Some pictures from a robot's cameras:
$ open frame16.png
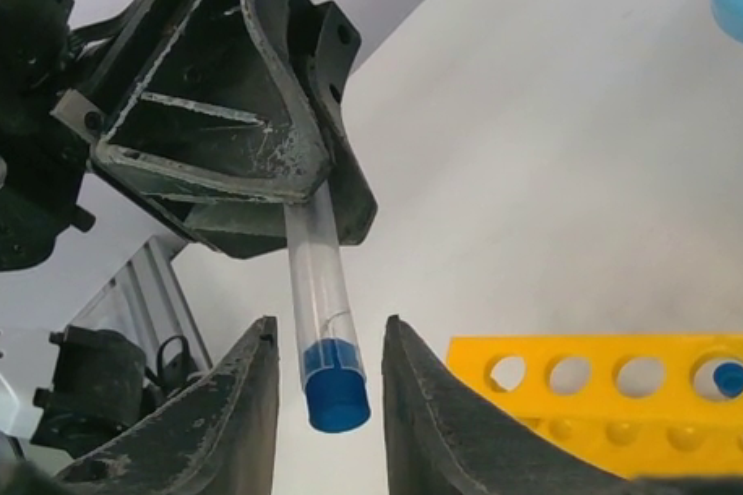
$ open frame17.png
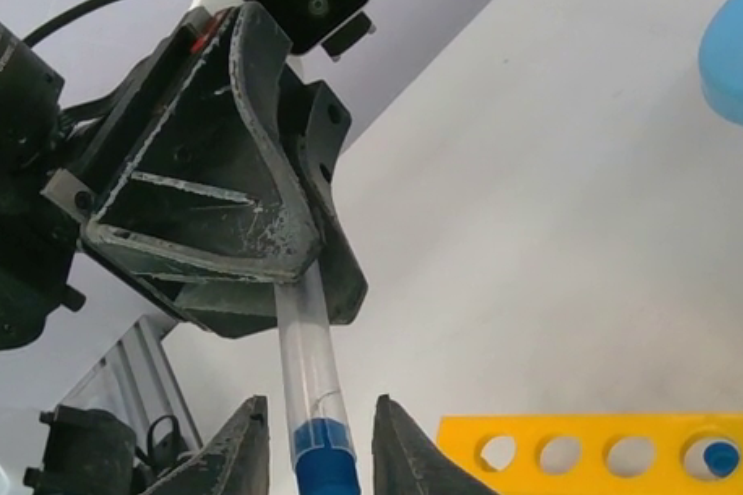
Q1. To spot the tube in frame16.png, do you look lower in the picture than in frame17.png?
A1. no

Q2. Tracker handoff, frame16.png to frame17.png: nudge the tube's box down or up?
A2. down

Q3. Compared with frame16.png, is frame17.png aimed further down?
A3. no

